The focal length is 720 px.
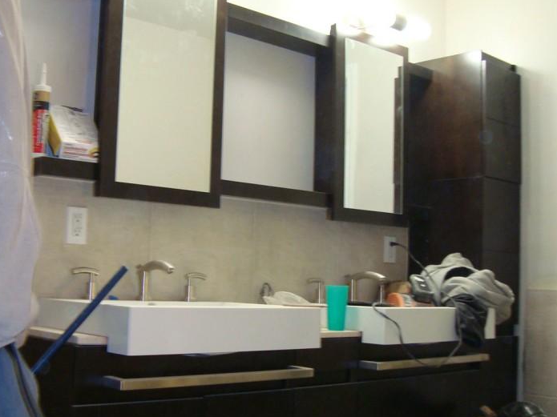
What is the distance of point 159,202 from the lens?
2.19 m

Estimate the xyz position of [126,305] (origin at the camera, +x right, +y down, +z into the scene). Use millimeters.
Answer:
(-352, 224, 1650)

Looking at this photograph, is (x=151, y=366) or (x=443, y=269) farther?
(x=443, y=269)

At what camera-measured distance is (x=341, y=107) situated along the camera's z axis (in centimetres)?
272

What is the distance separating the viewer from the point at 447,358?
247 cm

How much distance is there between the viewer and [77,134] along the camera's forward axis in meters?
1.99

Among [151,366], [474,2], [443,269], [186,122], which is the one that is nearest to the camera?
[151,366]

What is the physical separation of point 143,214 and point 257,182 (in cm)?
51

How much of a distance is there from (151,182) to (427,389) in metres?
1.14

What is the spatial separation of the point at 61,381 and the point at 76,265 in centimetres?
54

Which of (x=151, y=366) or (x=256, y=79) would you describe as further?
(x=256, y=79)

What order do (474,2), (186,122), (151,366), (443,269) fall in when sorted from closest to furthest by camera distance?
(151,366)
(186,122)
(443,269)
(474,2)

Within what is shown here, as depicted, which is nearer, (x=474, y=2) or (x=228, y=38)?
(x=228, y=38)

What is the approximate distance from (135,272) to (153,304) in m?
0.18

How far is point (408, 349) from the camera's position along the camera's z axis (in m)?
2.37

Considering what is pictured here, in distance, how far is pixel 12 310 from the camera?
82cm

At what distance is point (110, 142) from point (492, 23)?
2.04 metres

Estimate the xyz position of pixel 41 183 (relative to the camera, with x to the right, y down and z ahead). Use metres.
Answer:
(-0.67, -0.07, 2.00)

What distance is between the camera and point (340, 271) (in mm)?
2800

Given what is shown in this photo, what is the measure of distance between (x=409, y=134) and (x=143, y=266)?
1.51 m

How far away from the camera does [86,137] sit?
6.58 ft

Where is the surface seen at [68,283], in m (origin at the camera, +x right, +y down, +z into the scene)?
(-0.60, 0.21, 2.02)

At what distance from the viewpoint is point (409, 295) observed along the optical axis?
271cm
